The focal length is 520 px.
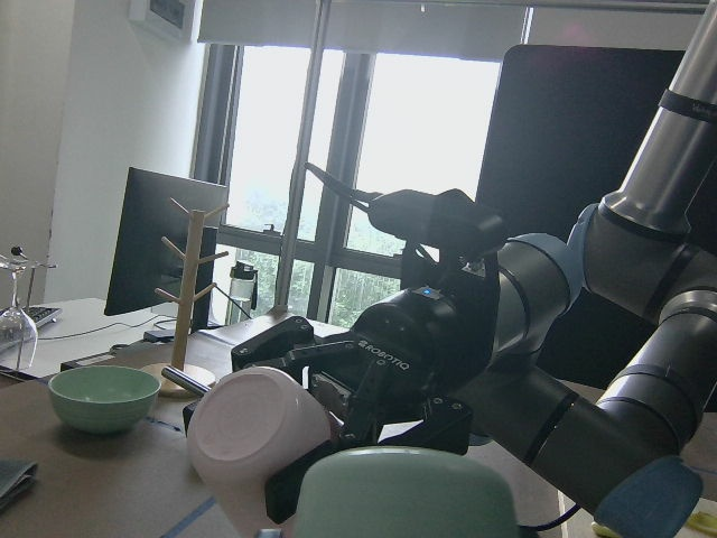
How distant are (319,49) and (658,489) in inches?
55.90

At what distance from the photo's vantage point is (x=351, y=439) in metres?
0.24

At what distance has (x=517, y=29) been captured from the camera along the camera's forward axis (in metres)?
2.41

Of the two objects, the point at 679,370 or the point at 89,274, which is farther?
the point at 89,274

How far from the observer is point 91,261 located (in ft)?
8.14

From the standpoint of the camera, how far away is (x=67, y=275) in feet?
7.79

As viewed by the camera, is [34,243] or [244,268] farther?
[34,243]

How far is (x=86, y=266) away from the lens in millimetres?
2465

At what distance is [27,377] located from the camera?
1017 mm

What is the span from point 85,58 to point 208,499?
226.6cm

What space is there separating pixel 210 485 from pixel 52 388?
20.55 inches

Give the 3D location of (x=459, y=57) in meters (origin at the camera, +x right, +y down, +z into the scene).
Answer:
(0.481, -1.024, 2.489)

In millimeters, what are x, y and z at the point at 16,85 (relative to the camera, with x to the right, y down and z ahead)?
(-1468, -798, 2218)

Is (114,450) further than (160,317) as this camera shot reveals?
No

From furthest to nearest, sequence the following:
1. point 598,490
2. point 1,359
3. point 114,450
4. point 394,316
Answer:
point 1,359, point 114,450, point 598,490, point 394,316

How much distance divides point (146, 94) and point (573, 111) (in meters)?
2.03

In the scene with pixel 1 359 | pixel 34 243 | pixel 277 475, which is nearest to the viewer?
pixel 277 475

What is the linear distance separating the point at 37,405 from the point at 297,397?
64.9cm

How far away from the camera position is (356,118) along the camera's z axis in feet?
9.60

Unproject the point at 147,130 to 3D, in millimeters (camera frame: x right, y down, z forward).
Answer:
(-1085, -725, 2670)

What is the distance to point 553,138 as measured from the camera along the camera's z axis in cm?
225.8

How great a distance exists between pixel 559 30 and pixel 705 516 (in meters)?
2.20

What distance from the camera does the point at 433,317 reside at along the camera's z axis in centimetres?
31.1
